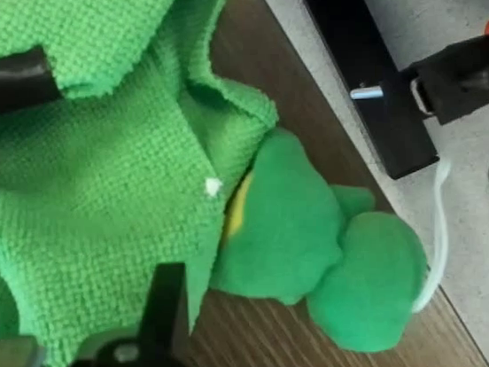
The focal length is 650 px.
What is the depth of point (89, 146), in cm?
20.4
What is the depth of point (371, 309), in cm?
20.2
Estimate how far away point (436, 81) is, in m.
0.240
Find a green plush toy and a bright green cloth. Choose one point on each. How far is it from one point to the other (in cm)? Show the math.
Green plush toy: pixel (313, 248), depth ≈ 20.2 cm
Bright green cloth: pixel (5, 222), depth ≈ 18.5 cm
Gap across the image ≈ 8.9 cm
Depth gap = 20.2 - 18.5 = 1.7 cm
Total distance = √(gap across the image² + depth gap²) = √(8.9² + 1.7²) = 9.1 cm
